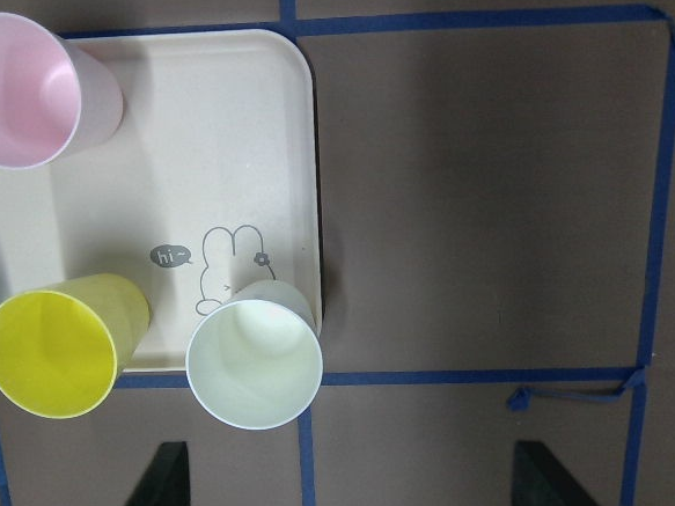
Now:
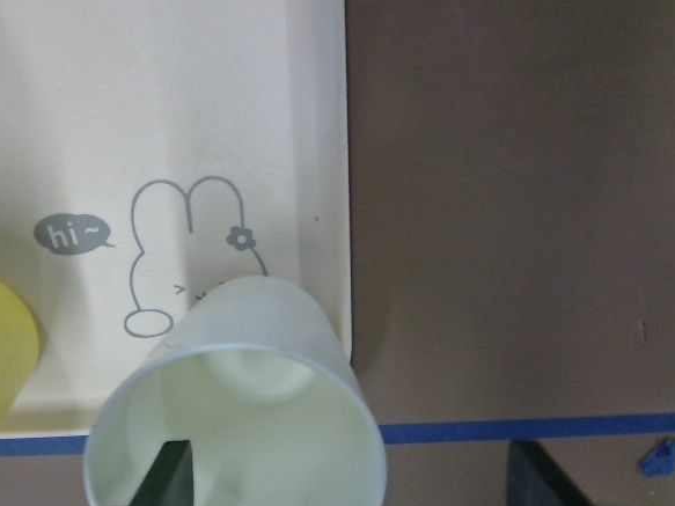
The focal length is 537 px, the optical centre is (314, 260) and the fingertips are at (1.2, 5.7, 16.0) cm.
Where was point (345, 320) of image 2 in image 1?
[318, 306]
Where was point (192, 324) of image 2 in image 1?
[233, 300]
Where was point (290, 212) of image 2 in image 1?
[288, 245]
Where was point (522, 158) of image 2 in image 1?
[417, 216]
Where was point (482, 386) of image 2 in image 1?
[402, 349]
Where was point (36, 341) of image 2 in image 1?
[148, 316]
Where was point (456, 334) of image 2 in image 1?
[385, 318]
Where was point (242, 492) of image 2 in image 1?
[259, 391]
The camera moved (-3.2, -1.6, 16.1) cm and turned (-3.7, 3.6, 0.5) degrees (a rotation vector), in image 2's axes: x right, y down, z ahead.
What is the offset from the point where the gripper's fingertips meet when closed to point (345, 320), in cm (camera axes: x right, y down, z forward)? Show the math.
In image 1: (318, 306)
Lens distortion: small
Corrected for the turn = (318, 306) rotated by (3.7, -3.6, -0.5) degrees = (285, 271)
Parallax in x = 285 - 345 = -60 px
Pixels from centre = 285 - 314 = -29 px
Depth = (focal length · move right - pixels from centre · move ahead) / parallax = (537 · (-3.2) - (-29) · 16.1) / (-60) = (-1718.4 - (-466.9)) / (-60) = -1251.5 / (-60) = 20.9 cm
Right of the camera = (x - centre x) · depth / focal length = (345 - 314) · 20.9 / 537 = 1.2 cm
Down from the camera = (y - centre y) · depth / focal length = (320 - 260) · 20.9 / 537 = 2.3 cm
From the fingertips = (right, down, depth) - fingertips = (1.2, 2.3, 20.9) - (1.2, 5.7, 16.0) = (0.0, -3.4, 4.9) cm
Would closing now pinch that exact spot? no
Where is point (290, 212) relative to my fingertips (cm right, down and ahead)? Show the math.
In image 1: (288, 245)
Lens distortion: small
Corrected for the turn = (288, 245) rotated by (3.7, -3.6, -0.5) degrees = (254, 210)
Parallax in x = 254 - 290 = -36 px
Pixels from centre = 254 - 314 = -60 px
Depth = (focal length · move right - pixels from centre · move ahead) / parallax = (537 · (-3.2) - (-60) · 16.1) / (-36) = (-1718.4 - (-966)) / (-36) = -752.4 / (-36) = 20.9 cm
Right of the camera = (x - centre x) · depth / focal length = (290 - 314) · 20.9 / 537 = -0.9 cm
Down from the camera = (y - centre y) · depth / focal length = (212 - 260) · 20.9 / 537 = -1.9 cm
From the fingertips = (right, down, depth) - fingertips = (-0.9, -1.9, 20.9) - (1.2, 5.7, 16.0) = (-2.1, -7.6, 4.9) cm
Would closing now pinch that exact spot? no
